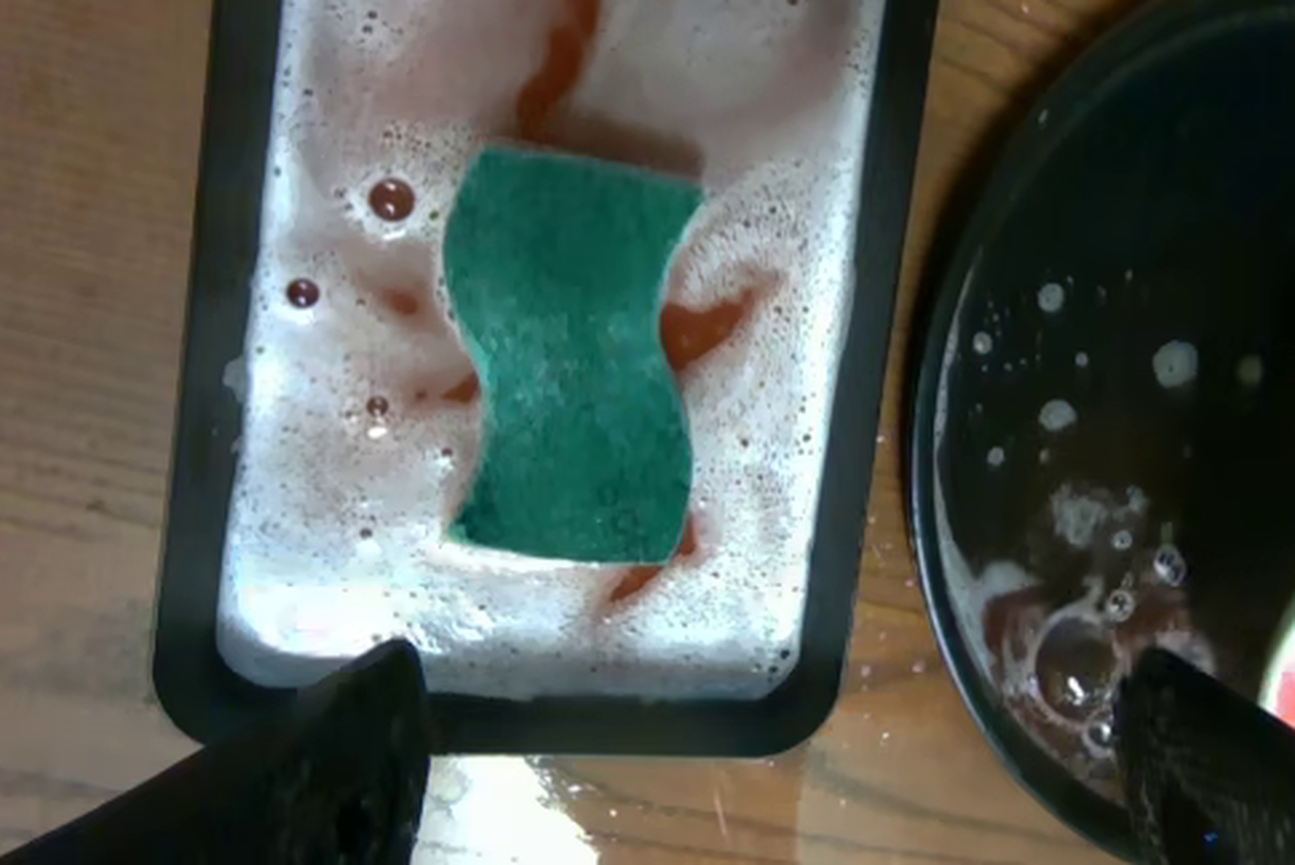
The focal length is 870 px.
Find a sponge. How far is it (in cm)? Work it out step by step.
Location: (576, 357)
Opposite edges: (559, 557), (575, 156)
Size in the image = √((575 − 559)² + (557 − 156)²) = 401 px
Actual size ≈ 11.4 cm
Depth = focal length × actual size / size in the image = 870 × 11.4 / 401 = 24.7 cm
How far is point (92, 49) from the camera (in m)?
0.235
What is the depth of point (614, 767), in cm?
29.1
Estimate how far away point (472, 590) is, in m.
0.266
